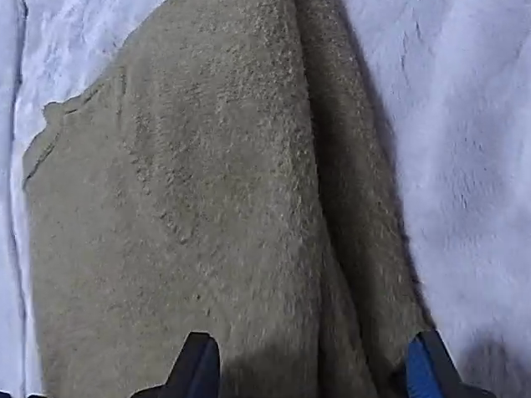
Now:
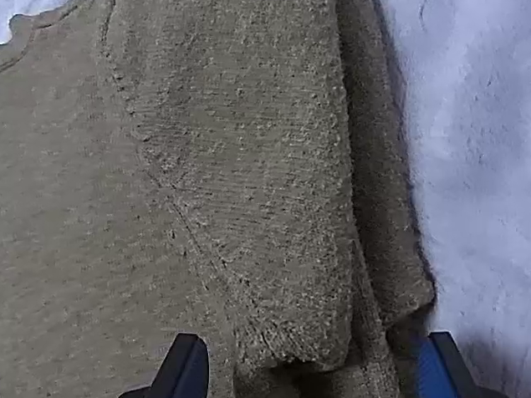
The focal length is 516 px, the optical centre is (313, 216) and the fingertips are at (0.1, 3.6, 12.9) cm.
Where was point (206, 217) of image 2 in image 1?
[222, 280]
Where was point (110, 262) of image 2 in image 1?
[147, 325]
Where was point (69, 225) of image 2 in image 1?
[107, 294]
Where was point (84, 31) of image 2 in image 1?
[105, 116]
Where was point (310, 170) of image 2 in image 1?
[275, 232]
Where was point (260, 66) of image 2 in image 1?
[240, 140]
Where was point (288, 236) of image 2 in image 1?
[261, 293]
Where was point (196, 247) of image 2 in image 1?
[216, 307]
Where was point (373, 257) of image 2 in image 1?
[369, 310]
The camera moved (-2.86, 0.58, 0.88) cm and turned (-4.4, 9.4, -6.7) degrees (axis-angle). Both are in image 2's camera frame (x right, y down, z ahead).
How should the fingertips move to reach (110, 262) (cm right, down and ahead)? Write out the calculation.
Match in image 1: (147, 325)
Lens distortion: large, but it has little effect on this depth
With the camera's turn undone = (147, 325) rotated by (4.4, -9.4, 6.7) degrees = (40, 264)
Parallax in x = 40 − 110 = -70 px
Pixels from centre = 40 − 313 = -273 px
Depth = (focal length × move right − pixels from centre × move ahead) / parallax = (516 × (-2.86) − (-273) × 0.88) / (-70) = (-1475.76 − (-240.24)) / (-70) = -1235.52 / (-70) = 17.7 cm
Right of the camera ≈ -7.4 cm
Down from the camera ≈ 1.7 cm
From the fingertips = (right, down, depth) − fingertips = (-7.4, 1.7, 17.7) − (0.1, 3.6, 12.9) = (-7.5, -1.9, 4.8) cm
Between the fingers? no
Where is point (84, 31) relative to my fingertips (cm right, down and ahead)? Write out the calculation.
Match in image 1: (105, 116)
Lens distortion: too large to triangulate
Depth by eye ≈ 20.7 cm
Right of the camera ≈ -10.4 cm
Down from the camera ≈ -8.4 cm
From the fingertips = (right, down, depth) − fingertips = (-10.4, -8.4, 20.7) − (0.1, 3.6, 12.9) = (-10.5, -12.0, 7.8) cm
Between the fingers? no
